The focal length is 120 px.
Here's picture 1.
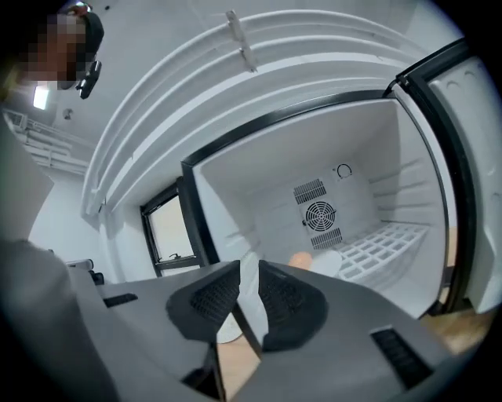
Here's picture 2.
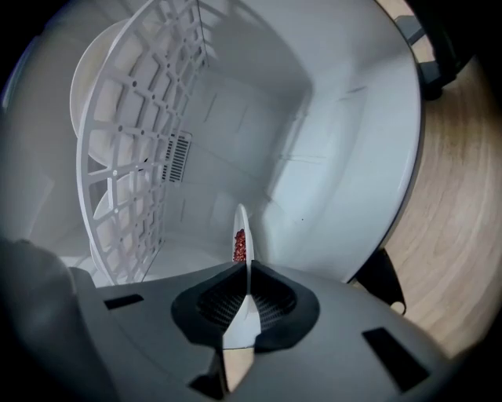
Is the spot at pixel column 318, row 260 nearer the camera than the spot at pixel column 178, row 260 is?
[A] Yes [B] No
A
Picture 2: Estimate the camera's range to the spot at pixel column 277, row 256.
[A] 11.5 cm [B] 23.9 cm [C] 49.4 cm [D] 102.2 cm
A
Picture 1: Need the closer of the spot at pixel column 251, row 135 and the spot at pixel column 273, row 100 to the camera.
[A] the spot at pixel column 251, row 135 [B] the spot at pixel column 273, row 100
A
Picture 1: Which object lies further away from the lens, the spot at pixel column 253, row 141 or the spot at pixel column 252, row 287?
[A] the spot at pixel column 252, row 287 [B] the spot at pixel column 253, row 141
A
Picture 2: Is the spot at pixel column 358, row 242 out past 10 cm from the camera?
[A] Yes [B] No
B
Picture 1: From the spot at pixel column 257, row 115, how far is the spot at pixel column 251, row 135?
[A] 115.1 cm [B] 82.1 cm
B
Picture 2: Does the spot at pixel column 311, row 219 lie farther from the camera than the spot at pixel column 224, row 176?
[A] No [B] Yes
A
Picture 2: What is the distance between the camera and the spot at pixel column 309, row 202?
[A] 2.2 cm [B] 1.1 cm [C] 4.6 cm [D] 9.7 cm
D
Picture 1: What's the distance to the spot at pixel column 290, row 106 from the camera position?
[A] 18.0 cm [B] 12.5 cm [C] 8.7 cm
B
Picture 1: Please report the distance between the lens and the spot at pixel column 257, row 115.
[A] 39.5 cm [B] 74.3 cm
B
